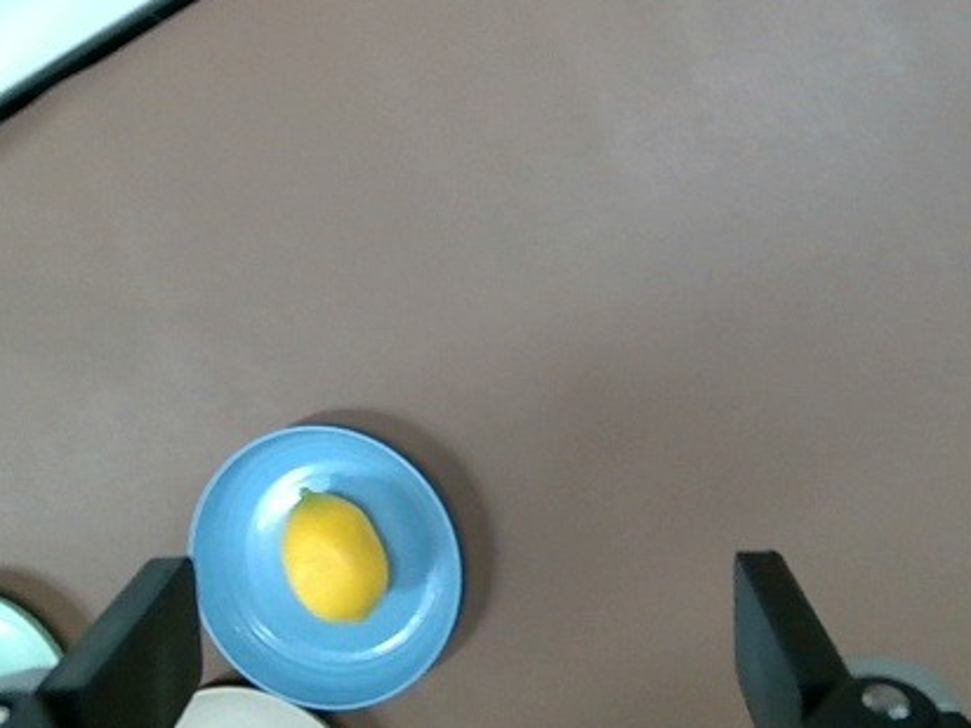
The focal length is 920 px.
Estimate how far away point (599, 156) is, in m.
0.612
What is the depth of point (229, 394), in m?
0.667
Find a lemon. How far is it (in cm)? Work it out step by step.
Pixel: (331, 547)
Edge pixels: (334, 495), (334, 620)
Span in pixels = 620 - 495 = 125 px
Actual span ≈ 7.9 cm
Depth = focal length × actual span / span in pixels = 920 × 7.9 / 125 = 58.1 cm
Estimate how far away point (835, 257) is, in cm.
58.5
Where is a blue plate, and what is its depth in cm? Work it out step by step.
Pixel: (316, 665)
Edge pixels: (325, 427), (325, 707)
Span in pixels = 707 - 427 = 280 px
Actual span ≈ 19.6 cm
Depth = focal length × actual span / span in pixels = 920 × 19.6 / 280 = 64.4 cm
